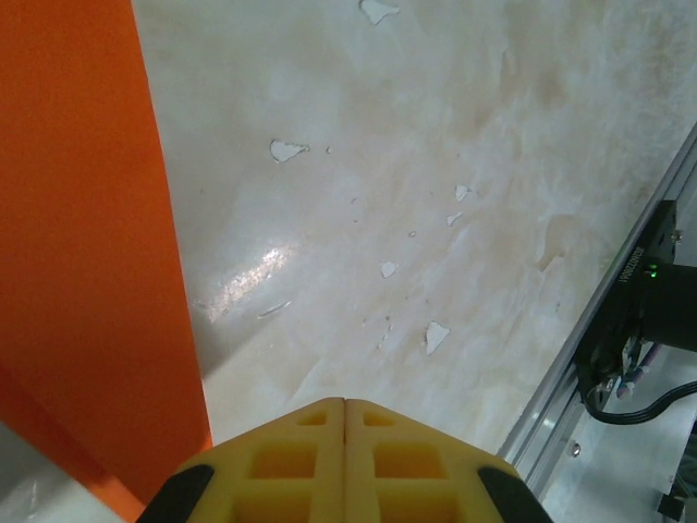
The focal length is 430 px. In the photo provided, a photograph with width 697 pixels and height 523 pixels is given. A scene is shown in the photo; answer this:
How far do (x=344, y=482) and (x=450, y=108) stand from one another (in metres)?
0.133

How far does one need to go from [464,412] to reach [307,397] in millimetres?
97

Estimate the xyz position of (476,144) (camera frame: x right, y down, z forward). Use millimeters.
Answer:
(53, -48, 168)

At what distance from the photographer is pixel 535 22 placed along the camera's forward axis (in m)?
0.184

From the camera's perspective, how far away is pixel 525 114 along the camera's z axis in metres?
0.190

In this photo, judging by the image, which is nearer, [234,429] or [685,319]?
[234,429]

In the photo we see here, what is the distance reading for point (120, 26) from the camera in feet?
0.260

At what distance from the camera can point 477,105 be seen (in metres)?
0.165

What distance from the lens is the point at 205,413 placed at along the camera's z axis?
0.345 ft

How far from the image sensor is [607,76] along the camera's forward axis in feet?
0.810

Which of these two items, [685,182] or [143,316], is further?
[685,182]

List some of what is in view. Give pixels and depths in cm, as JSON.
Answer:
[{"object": "paper", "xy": [87, 272], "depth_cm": 7.9}, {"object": "green light", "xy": [653, 275], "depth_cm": 31.4}, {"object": "metal rail", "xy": [554, 390], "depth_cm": 26.8}]

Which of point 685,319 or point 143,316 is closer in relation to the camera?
point 143,316

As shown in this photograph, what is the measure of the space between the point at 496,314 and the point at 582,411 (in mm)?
169

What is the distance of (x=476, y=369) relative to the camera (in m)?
0.196

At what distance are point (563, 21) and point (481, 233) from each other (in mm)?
114

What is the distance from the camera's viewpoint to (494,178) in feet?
0.596

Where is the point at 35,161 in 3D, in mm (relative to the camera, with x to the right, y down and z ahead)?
(-51, -17, 71)
